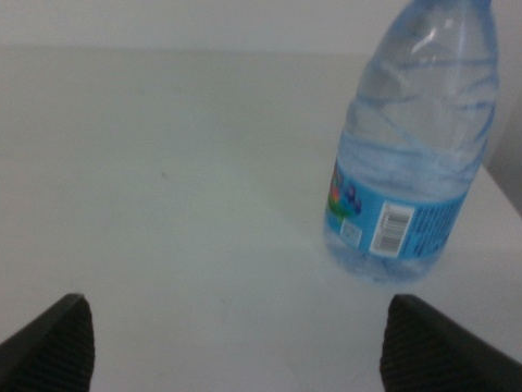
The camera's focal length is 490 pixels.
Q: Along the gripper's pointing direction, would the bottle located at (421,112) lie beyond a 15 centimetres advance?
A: no
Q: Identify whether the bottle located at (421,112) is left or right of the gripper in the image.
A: right
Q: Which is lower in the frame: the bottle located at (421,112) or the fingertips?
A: the fingertips
